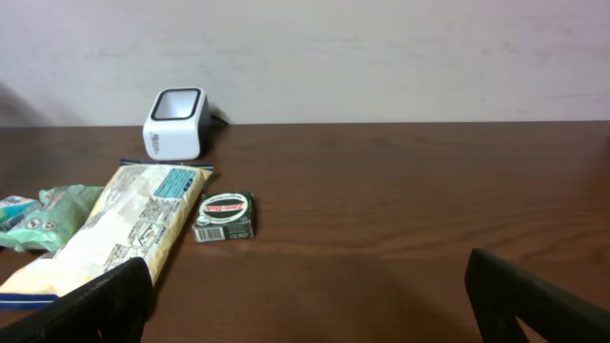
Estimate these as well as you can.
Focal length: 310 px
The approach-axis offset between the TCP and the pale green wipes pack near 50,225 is 19.9 centimetres.
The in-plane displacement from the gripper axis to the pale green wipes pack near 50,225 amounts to 27.0 centimetres left and 11.8 centimetres down.
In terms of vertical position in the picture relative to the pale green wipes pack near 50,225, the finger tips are further down.
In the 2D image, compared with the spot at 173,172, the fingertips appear lower.
